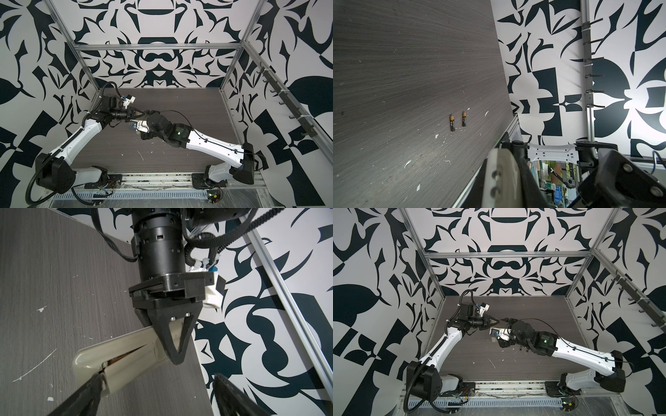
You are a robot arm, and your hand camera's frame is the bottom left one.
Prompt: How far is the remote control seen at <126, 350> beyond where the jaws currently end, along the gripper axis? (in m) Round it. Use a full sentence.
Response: The axial distance from the jaws to the remote control seen at <126, 350> is 0.03 m.

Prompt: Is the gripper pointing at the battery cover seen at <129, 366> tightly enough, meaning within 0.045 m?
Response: yes

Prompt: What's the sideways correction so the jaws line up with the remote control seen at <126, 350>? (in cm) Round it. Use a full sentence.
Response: Laterally, the remote control seen at <126, 350> lies away from the gripper tips by 3 cm left.

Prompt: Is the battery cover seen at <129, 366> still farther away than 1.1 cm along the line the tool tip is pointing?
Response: yes

